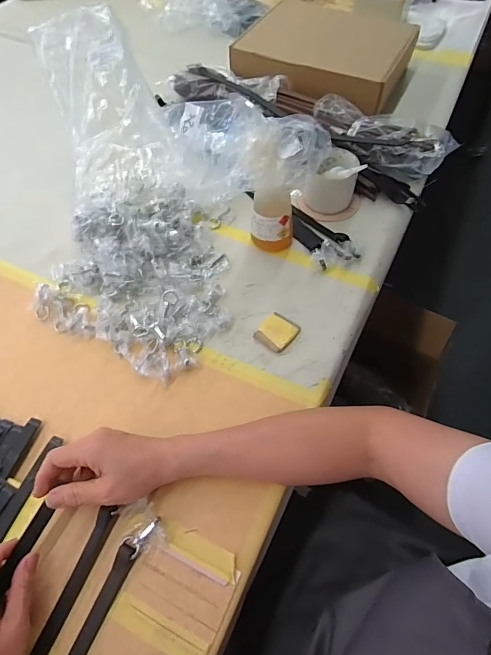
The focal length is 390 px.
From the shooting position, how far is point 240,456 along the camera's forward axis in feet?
1.298

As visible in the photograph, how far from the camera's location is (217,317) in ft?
1.803

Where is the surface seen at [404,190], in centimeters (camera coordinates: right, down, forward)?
(27.4, -23.5, 67.3)

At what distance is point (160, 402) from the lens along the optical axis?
1.609 feet

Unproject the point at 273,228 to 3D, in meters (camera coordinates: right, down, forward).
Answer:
(0.042, -0.148, 0.583)

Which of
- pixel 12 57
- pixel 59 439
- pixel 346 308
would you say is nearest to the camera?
pixel 59 439

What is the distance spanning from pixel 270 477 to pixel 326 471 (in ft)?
0.191

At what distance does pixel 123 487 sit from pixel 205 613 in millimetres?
143

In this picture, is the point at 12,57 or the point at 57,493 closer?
the point at 57,493

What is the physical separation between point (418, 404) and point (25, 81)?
1.400 m

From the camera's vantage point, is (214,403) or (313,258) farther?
(313,258)

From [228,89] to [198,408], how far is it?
0.624m

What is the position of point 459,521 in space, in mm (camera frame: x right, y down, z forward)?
(163, 148, 299)

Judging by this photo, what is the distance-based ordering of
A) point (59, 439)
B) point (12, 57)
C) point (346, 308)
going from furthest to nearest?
point (12, 57) > point (346, 308) > point (59, 439)

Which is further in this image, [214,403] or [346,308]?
[346,308]

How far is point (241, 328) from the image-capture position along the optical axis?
55.0cm

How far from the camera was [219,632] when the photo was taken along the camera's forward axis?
14.44 inches

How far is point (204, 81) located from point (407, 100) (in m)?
0.418

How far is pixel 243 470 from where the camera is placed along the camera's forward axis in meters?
0.399

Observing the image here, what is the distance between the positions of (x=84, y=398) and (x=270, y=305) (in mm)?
277

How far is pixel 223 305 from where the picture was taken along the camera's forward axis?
1.882ft

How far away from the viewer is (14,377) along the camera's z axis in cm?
51.6

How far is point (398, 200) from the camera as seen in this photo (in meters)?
0.645
